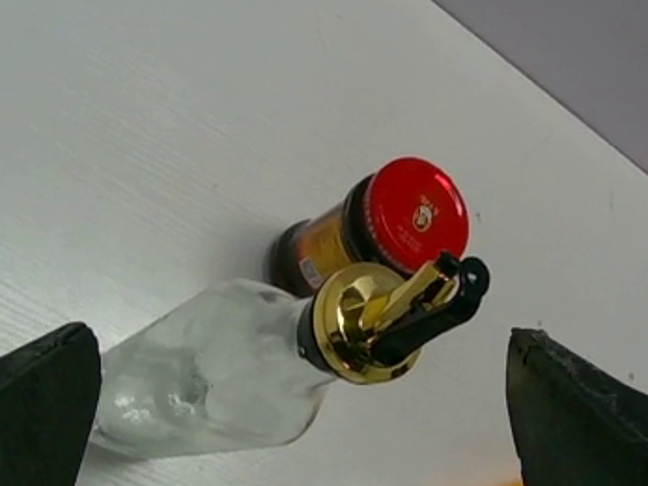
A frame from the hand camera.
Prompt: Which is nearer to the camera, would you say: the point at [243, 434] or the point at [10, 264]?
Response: the point at [243, 434]

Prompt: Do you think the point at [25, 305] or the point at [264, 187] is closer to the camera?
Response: the point at [25, 305]

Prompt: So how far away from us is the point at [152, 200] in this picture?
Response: 466 mm

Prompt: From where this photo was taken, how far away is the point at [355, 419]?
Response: 494 mm

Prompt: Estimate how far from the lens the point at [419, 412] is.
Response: 522 mm

